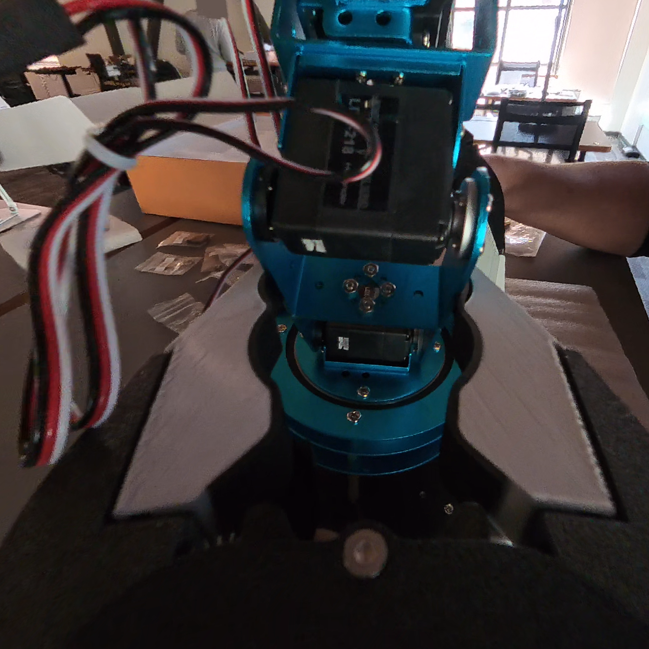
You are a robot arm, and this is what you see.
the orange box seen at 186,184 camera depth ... 0.54 m.
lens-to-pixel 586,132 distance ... 2.14 m.
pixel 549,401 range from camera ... 0.07 m.
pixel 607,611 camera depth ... 0.04 m.
